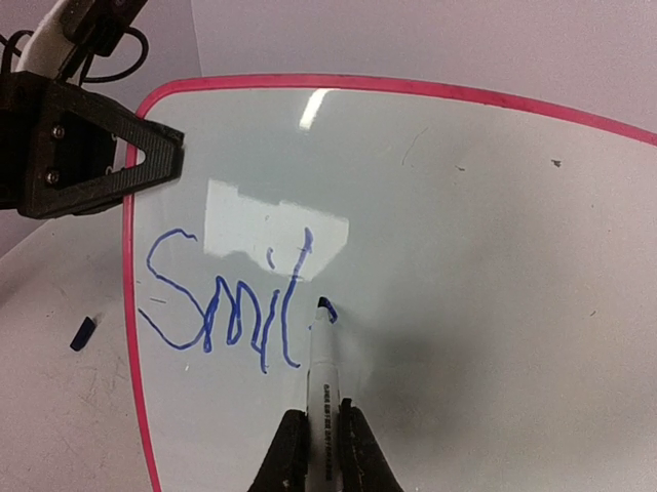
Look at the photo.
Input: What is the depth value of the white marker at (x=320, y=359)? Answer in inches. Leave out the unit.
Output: 4.5
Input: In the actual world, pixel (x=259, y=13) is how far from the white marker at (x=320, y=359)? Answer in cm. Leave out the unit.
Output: 66.4
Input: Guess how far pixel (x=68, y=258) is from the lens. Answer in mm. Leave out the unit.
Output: 432
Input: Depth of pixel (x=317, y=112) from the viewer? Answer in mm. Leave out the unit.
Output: 131
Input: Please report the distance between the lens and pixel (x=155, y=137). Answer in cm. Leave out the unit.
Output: 13.4
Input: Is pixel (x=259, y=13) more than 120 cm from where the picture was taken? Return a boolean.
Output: False
